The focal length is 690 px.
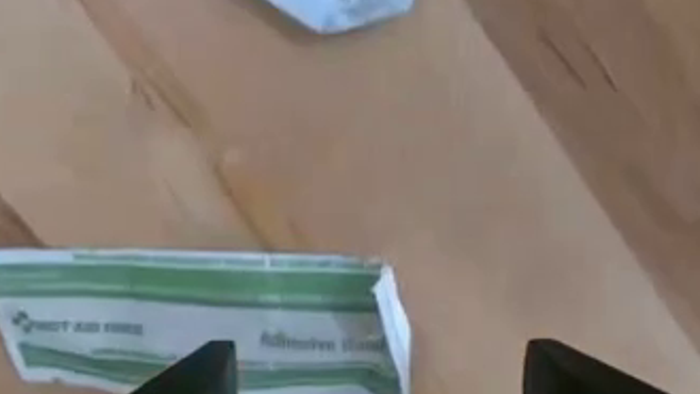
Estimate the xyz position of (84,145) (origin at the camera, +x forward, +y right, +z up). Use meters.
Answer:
(0.120, -0.047, 0.009)

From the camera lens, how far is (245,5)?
0.108m

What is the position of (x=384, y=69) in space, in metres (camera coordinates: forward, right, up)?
(0.108, 0.005, 0.020)

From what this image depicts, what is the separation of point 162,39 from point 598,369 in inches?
3.24

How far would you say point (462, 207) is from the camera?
11.4 centimetres

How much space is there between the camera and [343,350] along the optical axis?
12.6cm

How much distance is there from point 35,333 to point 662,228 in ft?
0.385

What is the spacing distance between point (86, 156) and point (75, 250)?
0.75 inches

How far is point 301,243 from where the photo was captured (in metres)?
0.120

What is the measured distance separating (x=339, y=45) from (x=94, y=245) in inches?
2.33

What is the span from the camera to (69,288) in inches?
5.11

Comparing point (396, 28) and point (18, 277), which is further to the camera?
point (18, 277)

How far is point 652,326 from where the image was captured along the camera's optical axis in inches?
4.54

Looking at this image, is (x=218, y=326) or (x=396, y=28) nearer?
(x=396, y=28)

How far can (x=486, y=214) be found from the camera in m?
0.114

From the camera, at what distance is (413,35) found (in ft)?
0.348

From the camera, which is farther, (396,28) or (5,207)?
(5,207)
